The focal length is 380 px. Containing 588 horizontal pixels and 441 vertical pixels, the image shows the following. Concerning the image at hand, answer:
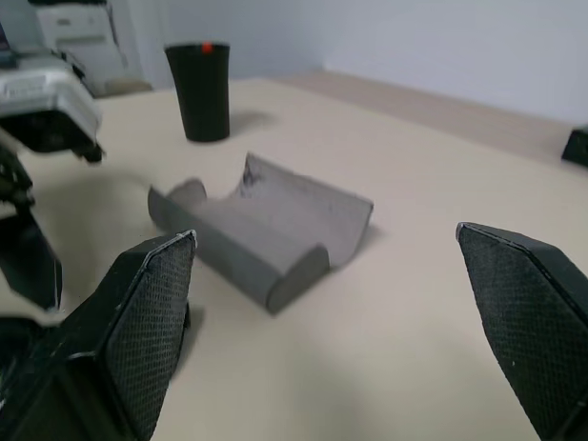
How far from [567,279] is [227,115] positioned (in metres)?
0.498

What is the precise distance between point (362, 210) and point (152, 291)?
0.233 meters

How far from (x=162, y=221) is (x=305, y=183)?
12.4cm

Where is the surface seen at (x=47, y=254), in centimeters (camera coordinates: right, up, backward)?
(-15.0, -2.1, -22.2)

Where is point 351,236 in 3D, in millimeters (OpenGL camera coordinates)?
(45, -12, -292)

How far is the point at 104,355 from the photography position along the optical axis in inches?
2.17

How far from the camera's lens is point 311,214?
0.321 m

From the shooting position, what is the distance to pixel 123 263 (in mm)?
72

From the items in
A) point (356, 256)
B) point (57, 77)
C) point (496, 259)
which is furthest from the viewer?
point (356, 256)

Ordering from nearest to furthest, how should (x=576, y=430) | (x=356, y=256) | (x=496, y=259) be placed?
(x=576, y=430)
(x=496, y=259)
(x=356, y=256)

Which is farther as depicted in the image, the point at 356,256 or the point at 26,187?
the point at 356,256

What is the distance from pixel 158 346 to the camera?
0.240ft

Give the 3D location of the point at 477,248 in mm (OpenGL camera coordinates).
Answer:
(45, -7, -90)

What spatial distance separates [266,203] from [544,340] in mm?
291

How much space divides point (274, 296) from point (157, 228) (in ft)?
0.448

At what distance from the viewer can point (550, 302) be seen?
6.5 cm

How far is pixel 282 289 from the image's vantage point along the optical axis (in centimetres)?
23.4

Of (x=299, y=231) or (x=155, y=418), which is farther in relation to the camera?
(x=299, y=231)

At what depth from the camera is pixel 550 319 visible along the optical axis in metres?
0.065

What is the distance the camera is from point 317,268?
0.257 m

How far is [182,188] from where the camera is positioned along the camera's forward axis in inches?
12.47

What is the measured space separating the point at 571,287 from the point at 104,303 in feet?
0.261

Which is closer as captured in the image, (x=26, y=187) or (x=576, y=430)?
(x=576, y=430)
